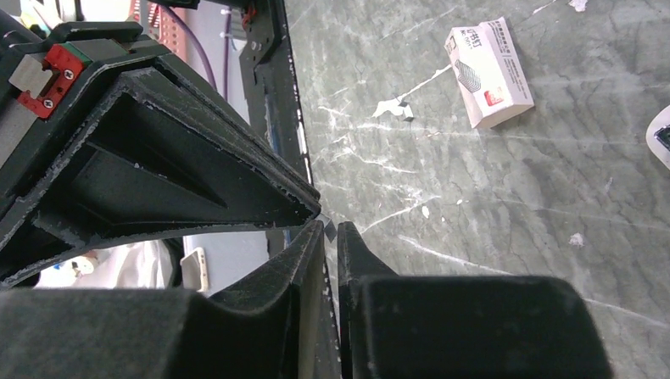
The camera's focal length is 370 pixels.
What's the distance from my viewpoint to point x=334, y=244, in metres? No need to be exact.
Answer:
0.34
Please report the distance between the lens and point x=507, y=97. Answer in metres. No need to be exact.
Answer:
0.18
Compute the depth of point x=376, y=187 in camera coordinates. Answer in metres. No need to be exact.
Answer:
0.29
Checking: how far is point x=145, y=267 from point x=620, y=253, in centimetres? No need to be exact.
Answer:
118
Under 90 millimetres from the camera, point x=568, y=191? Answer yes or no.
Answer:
no
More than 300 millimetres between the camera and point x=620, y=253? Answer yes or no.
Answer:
no
